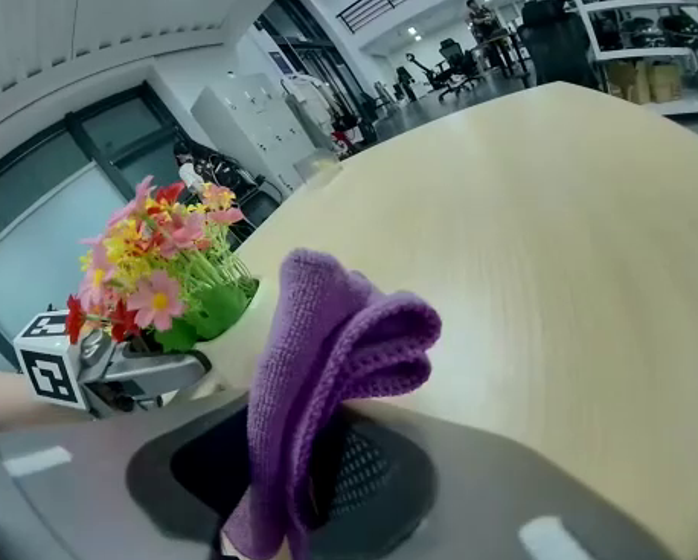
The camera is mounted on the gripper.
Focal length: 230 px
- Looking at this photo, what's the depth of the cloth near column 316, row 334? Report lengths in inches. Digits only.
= 3.0
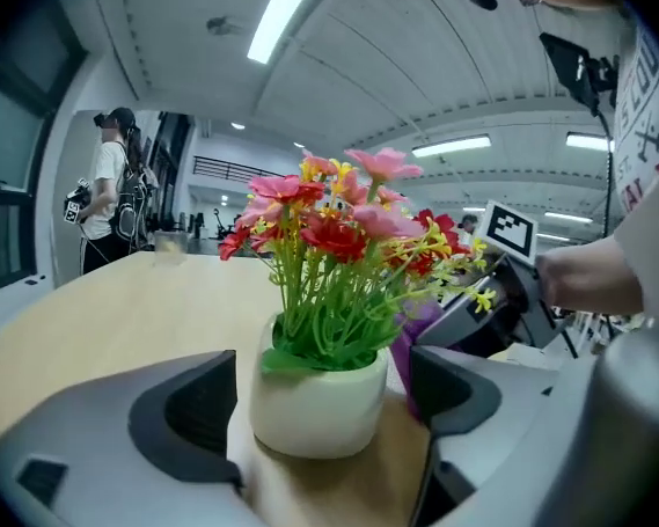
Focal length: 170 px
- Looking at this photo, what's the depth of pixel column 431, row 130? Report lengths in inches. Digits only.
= 80.9
